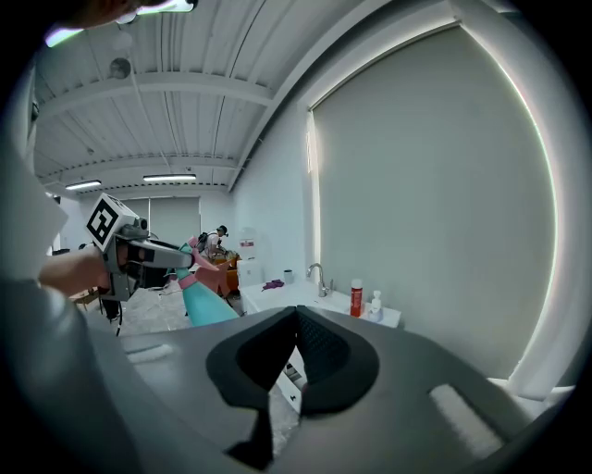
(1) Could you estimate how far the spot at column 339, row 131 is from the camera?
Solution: 0.977 metres.
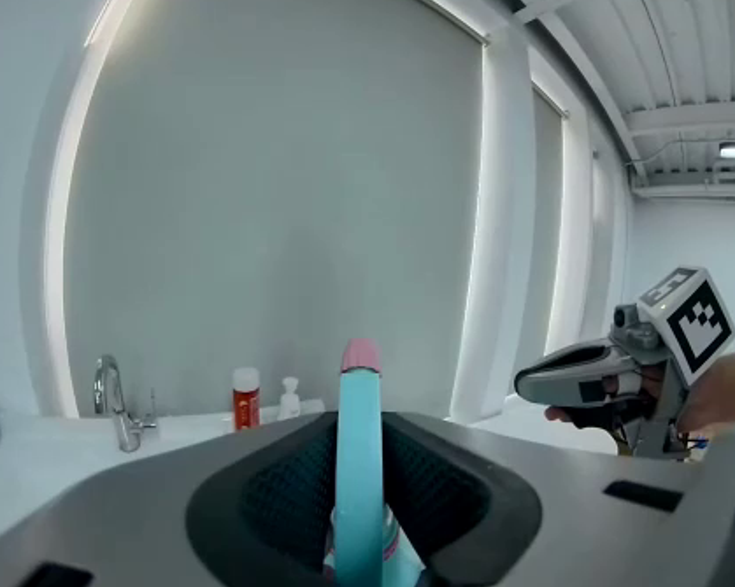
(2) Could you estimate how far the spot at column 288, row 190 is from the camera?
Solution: 0.756 metres.
